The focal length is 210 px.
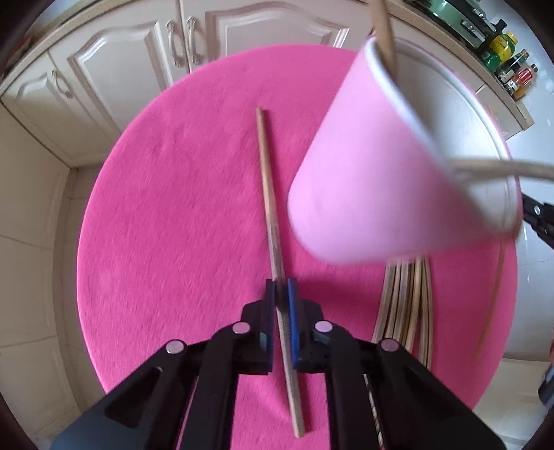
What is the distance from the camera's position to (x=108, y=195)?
0.403ft

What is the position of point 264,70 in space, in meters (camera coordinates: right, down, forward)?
(-0.012, -0.154, 0.171)

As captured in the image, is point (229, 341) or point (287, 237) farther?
point (287, 237)

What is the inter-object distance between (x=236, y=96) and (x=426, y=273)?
0.702ft

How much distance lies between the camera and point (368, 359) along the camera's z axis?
64 millimetres

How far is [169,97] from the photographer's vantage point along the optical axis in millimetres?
150

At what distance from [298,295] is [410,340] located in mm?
109

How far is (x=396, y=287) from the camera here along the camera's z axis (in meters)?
0.134

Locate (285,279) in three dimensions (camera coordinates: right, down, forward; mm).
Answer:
(5, 33, 125)

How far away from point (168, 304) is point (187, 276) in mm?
23

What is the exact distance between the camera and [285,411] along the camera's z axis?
104mm

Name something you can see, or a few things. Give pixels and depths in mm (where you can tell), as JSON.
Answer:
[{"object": "single thin stick", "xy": [491, 305]}, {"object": "pink cup", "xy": [364, 180], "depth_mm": 62}, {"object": "round table", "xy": [155, 214], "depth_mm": 125}]

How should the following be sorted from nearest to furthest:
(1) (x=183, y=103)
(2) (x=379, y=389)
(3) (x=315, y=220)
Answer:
(2) (x=379, y=389) < (3) (x=315, y=220) < (1) (x=183, y=103)

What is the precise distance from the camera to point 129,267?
114 millimetres

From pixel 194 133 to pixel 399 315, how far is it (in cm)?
20.4

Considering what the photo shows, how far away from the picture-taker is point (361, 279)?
13.6 cm

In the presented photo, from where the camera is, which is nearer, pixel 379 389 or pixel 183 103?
pixel 379 389

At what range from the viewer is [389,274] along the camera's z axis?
136 millimetres
